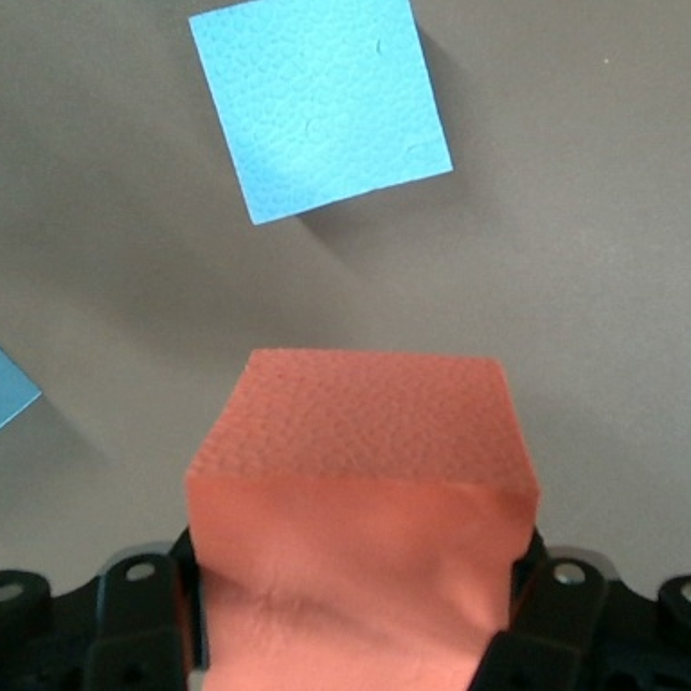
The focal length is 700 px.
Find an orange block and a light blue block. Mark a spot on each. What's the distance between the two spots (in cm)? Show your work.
Orange block: at (364, 488), depth ~ 11.4 cm
Light blue block: at (317, 69), depth ~ 19.1 cm
Difference across the image ~ 9.3 cm
Depth difference = 19.1 - 11.4 = 7.7 cm
Distance = sqrt(difference across the image**2 + depth difference**2) = sqrt(9.3**2 + 7.7**2) = 12.1 cm
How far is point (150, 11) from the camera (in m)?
0.243
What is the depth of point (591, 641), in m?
0.095
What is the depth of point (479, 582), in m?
0.120
